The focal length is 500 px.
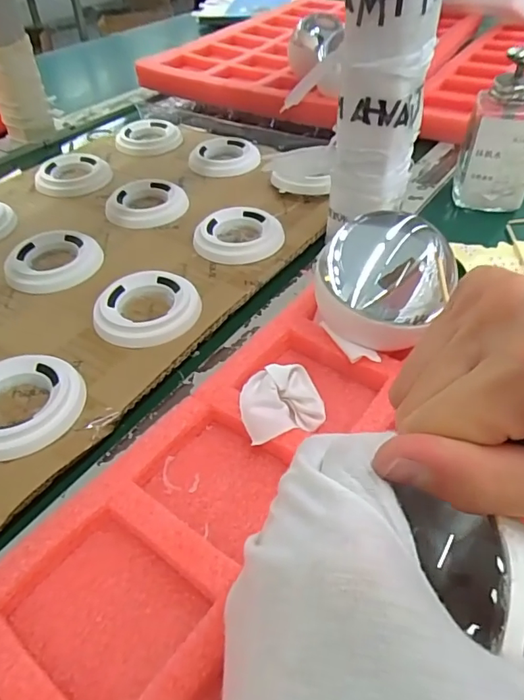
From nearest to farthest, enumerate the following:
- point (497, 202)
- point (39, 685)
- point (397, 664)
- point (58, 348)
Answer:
point (397, 664) → point (39, 685) → point (58, 348) → point (497, 202)

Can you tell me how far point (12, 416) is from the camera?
0.940ft

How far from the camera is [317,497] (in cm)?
14.2

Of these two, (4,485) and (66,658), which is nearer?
(66,658)

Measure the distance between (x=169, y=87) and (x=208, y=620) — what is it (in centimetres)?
63.3

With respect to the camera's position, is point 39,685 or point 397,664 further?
point 39,685

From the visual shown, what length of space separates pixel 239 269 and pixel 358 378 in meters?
0.145

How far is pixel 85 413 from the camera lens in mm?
284

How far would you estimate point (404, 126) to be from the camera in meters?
0.336

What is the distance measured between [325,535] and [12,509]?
0.184 m

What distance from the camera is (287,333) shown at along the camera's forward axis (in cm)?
29.4

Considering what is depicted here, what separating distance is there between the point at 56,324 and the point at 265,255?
16.0 cm

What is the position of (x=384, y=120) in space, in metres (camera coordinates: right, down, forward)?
(0.080, -0.149, 0.327)

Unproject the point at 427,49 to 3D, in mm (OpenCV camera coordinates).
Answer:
(102, -185, 310)

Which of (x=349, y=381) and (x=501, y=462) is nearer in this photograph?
(x=501, y=462)

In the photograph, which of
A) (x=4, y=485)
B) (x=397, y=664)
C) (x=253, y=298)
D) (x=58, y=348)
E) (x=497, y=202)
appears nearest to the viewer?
(x=397, y=664)

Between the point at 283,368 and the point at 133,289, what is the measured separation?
0.145 m

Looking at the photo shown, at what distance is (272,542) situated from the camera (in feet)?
0.464

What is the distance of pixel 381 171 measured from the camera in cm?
35.3

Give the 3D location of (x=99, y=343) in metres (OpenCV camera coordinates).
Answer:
(-0.105, -0.004, 0.325)

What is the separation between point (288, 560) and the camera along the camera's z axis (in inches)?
5.07

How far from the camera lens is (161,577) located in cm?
20.7

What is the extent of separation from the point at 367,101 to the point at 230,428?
229mm
